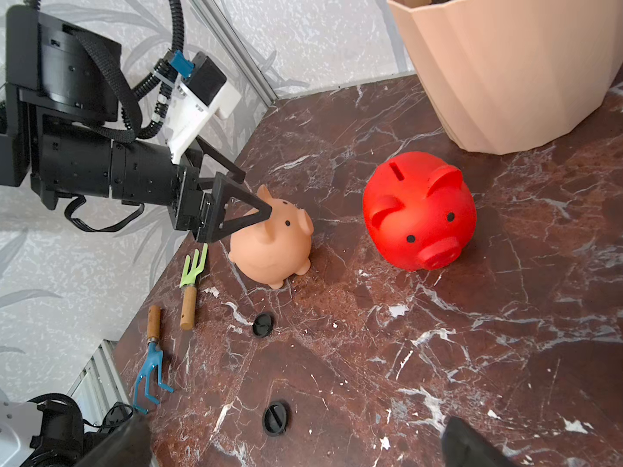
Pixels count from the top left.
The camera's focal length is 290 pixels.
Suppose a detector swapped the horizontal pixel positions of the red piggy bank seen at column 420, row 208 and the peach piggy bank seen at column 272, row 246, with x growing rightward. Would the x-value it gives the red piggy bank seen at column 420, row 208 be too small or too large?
Too small

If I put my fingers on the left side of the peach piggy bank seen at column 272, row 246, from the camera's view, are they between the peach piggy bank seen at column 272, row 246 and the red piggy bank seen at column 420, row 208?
No

